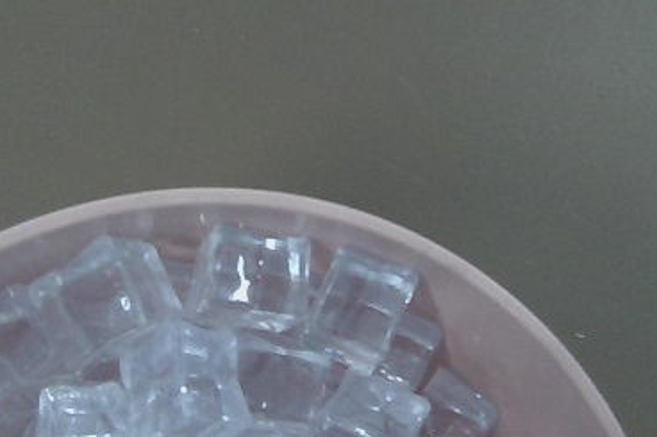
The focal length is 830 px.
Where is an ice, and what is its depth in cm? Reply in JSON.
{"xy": [366, 291], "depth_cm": 19.4}
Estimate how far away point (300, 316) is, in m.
0.194
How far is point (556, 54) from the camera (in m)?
0.291
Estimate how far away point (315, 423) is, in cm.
19.9
